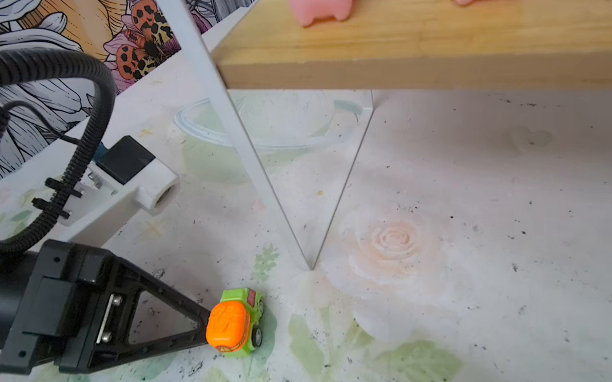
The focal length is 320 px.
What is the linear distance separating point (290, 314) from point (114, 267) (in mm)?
120

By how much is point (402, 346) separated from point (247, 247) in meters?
0.155

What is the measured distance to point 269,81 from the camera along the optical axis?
143mm

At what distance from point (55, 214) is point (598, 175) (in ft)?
1.310

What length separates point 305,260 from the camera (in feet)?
0.804

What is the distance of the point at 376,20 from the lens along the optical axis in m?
0.136

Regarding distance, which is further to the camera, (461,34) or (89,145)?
(89,145)

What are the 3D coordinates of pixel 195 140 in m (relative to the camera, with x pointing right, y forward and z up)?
(-0.139, 0.428, 0.056)

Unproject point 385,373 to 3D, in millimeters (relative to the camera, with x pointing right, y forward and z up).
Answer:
(52, 193, -111)

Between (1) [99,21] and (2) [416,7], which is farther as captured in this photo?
(1) [99,21]

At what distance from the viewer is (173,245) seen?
12.48 inches

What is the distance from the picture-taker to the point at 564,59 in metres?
0.095

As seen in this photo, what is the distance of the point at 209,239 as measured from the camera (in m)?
0.310

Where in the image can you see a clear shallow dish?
(269, 128)

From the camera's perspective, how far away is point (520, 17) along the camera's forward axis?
110mm

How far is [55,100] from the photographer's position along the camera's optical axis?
1.859 ft

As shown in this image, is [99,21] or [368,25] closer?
[368,25]

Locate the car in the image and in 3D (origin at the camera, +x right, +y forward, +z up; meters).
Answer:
(236, 324), at (-0.044, 0.200, -0.081)

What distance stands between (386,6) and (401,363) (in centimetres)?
18.6
